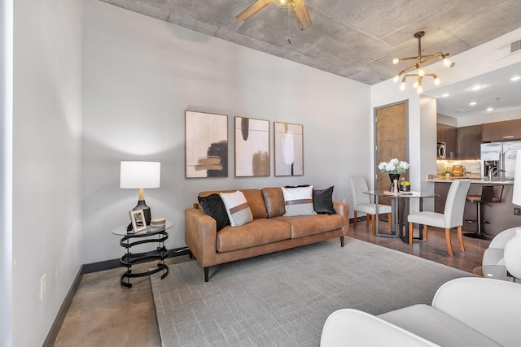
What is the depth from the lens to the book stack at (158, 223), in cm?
249.8
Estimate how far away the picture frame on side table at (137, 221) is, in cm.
239.6
